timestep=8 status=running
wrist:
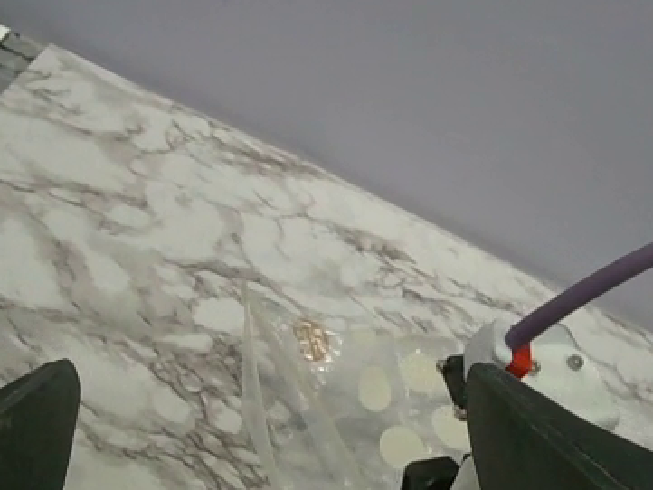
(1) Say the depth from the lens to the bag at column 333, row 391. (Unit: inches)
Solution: approximately 23.1 inches
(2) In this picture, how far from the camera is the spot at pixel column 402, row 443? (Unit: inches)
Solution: approximately 22.8 inches
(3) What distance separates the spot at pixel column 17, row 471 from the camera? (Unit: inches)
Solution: approximately 4.4 inches
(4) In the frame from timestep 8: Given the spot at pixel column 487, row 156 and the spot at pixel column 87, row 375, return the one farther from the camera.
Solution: the spot at pixel column 487, row 156
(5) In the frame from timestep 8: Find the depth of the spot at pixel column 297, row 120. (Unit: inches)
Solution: approximately 30.4 inches
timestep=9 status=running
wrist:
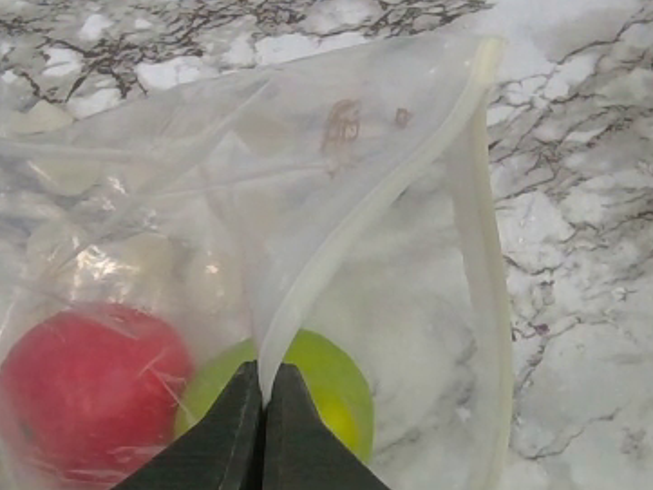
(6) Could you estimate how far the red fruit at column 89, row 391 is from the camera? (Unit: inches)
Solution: approximately 9.5 inches
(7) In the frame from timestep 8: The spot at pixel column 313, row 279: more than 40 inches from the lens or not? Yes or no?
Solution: no
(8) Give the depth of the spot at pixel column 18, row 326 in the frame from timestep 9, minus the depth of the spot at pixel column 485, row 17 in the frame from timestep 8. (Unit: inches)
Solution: -13.9 inches
